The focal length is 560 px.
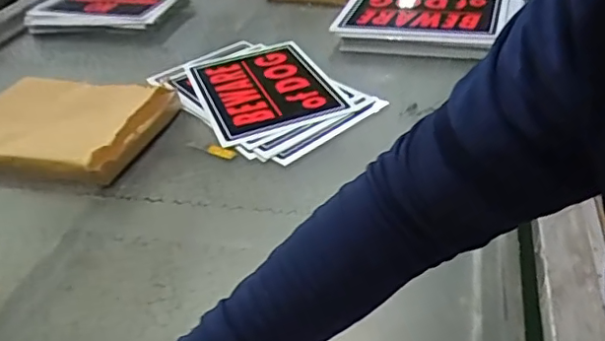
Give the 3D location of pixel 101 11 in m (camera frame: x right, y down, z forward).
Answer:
(-0.515, -0.409, 1.430)

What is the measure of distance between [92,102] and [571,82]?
94.6 centimetres

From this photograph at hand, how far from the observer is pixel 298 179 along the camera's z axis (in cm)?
83.9

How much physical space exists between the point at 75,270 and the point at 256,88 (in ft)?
1.711

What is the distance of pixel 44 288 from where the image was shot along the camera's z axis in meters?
0.702

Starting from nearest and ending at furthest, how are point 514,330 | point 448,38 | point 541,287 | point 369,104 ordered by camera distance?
point 514,330 → point 541,287 → point 369,104 → point 448,38

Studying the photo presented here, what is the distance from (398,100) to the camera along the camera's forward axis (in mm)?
1014

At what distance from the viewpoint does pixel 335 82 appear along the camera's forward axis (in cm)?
104.3

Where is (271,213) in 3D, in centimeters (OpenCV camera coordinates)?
(-4.4, 6.0, 78.3)

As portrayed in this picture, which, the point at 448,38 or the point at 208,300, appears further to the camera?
the point at 448,38

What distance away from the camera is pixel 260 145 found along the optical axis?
0.921m

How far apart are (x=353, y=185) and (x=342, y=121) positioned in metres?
0.550

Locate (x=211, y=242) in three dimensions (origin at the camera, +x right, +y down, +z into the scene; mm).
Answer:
(-121, 96, 737)

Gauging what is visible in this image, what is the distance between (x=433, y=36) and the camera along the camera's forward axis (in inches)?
45.40

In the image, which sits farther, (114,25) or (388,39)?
(114,25)

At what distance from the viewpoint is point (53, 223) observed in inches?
32.04

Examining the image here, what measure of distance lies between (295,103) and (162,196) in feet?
1.121

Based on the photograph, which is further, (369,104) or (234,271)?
(369,104)

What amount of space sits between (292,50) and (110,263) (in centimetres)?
66.2

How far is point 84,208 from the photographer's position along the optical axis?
83.1 cm

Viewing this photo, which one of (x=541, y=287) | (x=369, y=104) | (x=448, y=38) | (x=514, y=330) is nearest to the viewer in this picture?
(x=514, y=330)

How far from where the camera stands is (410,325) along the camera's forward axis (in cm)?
62.2

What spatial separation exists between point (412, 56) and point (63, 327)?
796 millimetres
